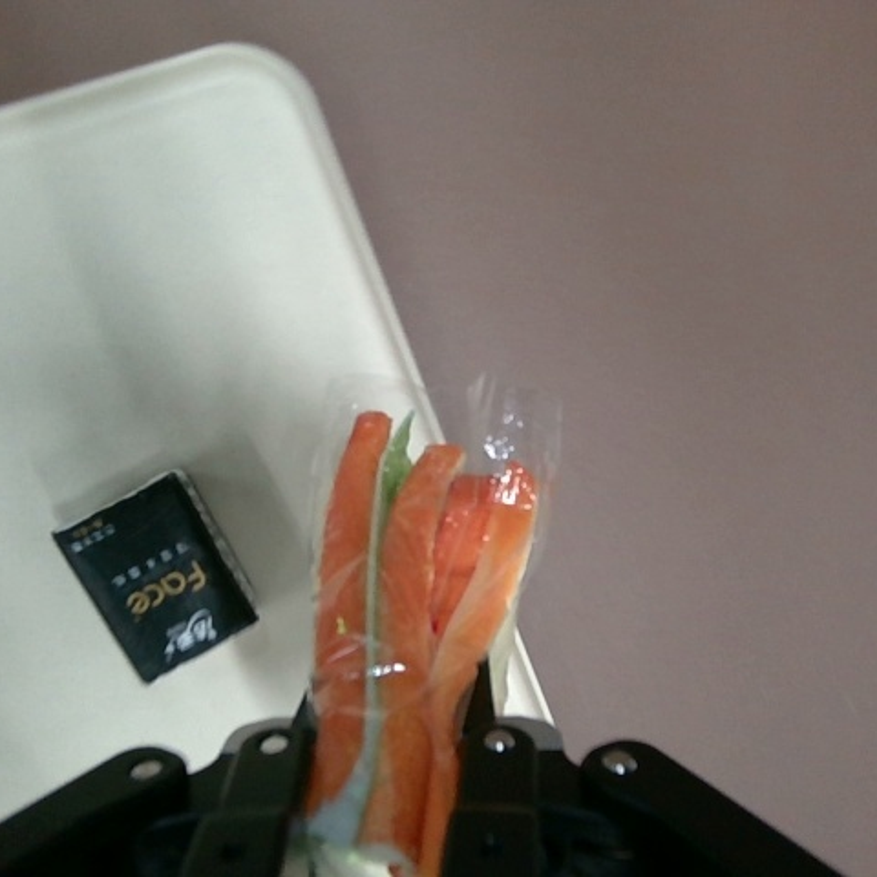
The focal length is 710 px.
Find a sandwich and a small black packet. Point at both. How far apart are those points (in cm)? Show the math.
Sandwich: at (410, 569), depth ≈ 13.6 cm
Small black packet: at (156, 576), depth ≈ 28.8 cm
Offset across the image ≈ 11.8 cm
Depth offset = 28.8 - 13.6 = 15.2 cm
Distance = √(offset across the image² + depth offset²) = √(11.8² + 15.2²) = 19.2 cm
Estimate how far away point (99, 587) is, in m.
0.284
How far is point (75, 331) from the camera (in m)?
0.305
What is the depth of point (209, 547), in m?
0.295
